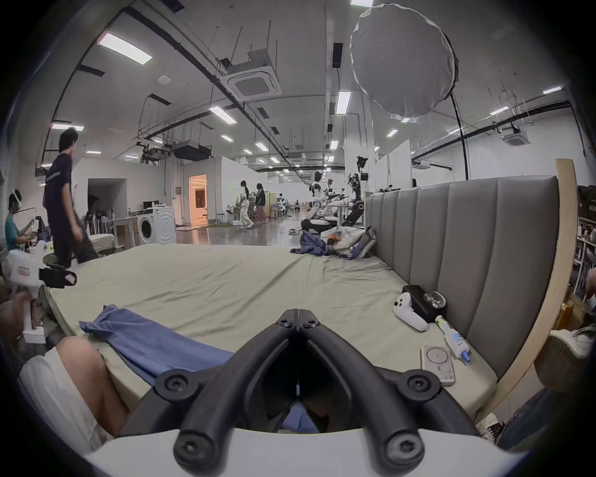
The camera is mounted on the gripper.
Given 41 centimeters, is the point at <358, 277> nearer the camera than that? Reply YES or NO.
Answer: NO
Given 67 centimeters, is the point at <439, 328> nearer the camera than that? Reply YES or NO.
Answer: YES
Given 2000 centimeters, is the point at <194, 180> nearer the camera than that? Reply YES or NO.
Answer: YES
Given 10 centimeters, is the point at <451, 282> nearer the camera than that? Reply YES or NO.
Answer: NO
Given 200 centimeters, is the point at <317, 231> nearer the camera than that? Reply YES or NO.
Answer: NO
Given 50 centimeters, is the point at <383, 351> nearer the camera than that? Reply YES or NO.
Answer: YES
